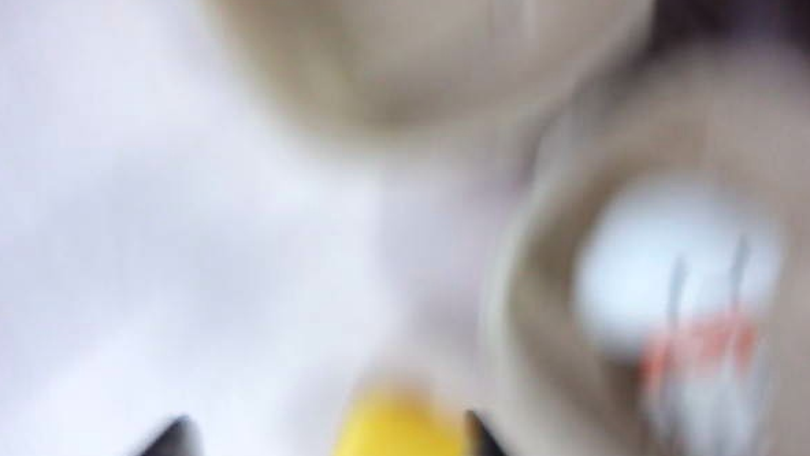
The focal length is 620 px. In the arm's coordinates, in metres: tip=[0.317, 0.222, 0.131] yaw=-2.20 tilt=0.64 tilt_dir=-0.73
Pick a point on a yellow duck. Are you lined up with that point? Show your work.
Yellow duck: at (393, 453)
Where the gripper would land if it went straight down: (345, 323)
Error right in the image: about 0.016 m
Error up in the image: about -0.035 m
Image right, in the arm's axes = (cos(yaw), sin(yaw)) = (cos(-2.20), sin(-2.20)) = (-0.589, -0.808)
Image up, in the arm's axes = (-sin(yaw), cos(yaw)) = (0.808, -0.589)
Move = error right * image right + error up * image up = 0.016 * (-0.589, -0.808) + (-0.035) * (0.808, -0.589) = (-0.038, 0.008) m
Goal = tip + move = (0.317, 0.222) + (-0.038, 0.008) = (0.279, 0.230) m
Distance to move = sqrt((-0.038)^2 + 0.008^2) = 0.039 m
Lined up (within 0.02 m)? 0.039 >= 0.02, so no
